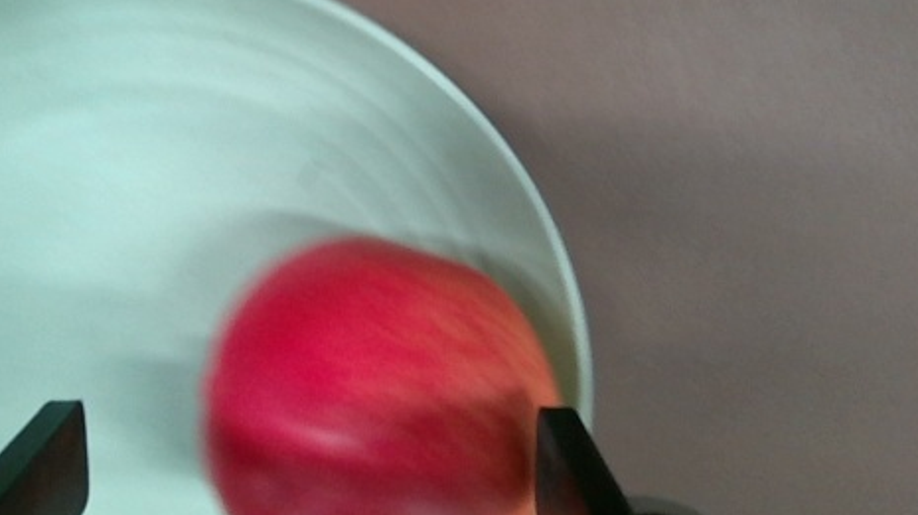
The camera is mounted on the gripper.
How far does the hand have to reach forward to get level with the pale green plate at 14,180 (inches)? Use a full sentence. The forward distance from the fingertips along the tool axis to the pale green plate at 14,180 is 1.5 inches.
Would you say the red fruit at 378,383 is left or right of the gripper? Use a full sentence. With the gripper as reference, the red fruit at 378,383 sits to the right.
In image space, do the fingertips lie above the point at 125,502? Yes.
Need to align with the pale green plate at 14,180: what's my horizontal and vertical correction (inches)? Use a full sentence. To aim the arm at the pale green plate at 14,180, jog it 3.1 inches to the left and 1.8 inches up.
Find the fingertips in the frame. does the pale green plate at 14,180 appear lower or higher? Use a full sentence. In the frame, the pale green plate at 14,180 appears higher than the fingertips.
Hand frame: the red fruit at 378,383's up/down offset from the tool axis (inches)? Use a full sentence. According to the wrist camera, the red fruit at 378,383 sits relative to the claw's center line at 0.6 inches up.
